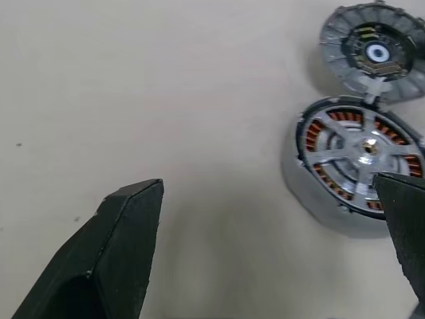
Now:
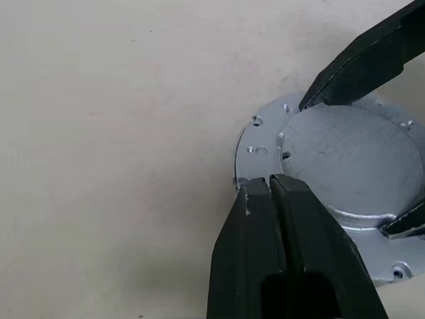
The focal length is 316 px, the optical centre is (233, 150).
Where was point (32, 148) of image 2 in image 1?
[94, 100]
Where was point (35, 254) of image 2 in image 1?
[94, 178]
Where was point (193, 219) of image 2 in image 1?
[219, 172]
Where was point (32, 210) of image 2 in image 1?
[92, 146]
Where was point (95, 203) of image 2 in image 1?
[143, 149]
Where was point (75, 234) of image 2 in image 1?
[126, 169]
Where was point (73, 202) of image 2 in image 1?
[125, 145]
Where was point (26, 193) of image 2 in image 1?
[89, 133]
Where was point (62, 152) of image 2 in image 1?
[118, 107]
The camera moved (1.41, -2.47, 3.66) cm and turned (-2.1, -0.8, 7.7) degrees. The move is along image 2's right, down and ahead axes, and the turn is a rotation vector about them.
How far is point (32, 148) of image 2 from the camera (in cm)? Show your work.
Same point in image 1: (94, 100)
Lens distortion: small
Corrected for the turn = (94, 100) rotated by (2.1, 0.8, -7.7) degrees = (92, 107)
Shift in x = 92 - 32 = 60 px
Pixels from centre = 92 - 233 = -141 px
Depth = (focal length × move right - pixels from centre × move ahead) / shift = (316 × 1.41 - (-141) × 3.66) / 60 = (445.56 - (-516.06)) / 60 = 961.62 / 60 = 16.0 cm
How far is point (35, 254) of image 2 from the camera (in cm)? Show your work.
Same point in image 1: (94, 178)
Lens distortion: small
Corrected for the turn = (94, 178) rotated by (2.1, 0.8, -7.7) degrees = (104, 184)
Shift in y = 184 - 254 = -70 px
Pixels from centre = 184 - 150 = 34 px
Depth = (focal length × move down - pixels from centre × move ahead) / shift = (316 × (-2.47) - 34 × 3.66) / (-70) = (-780.52 - 124.44) / (-70) = -904.96 / (-70) = 12.9 cm
